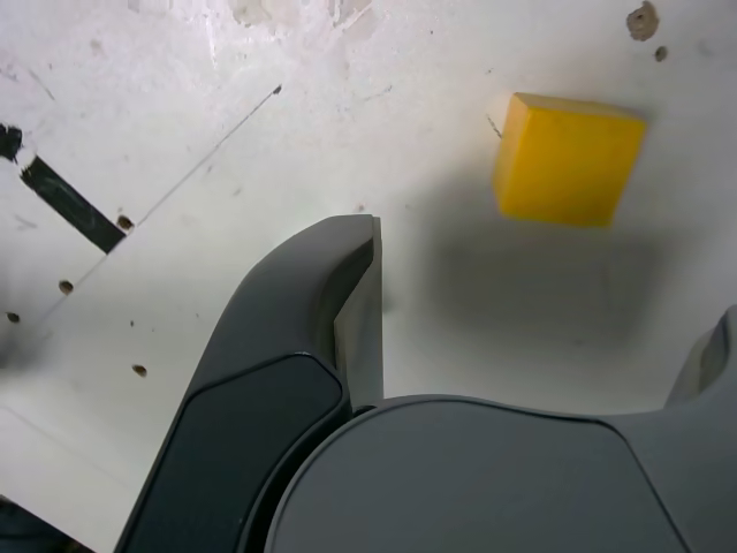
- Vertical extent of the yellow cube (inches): 1.2
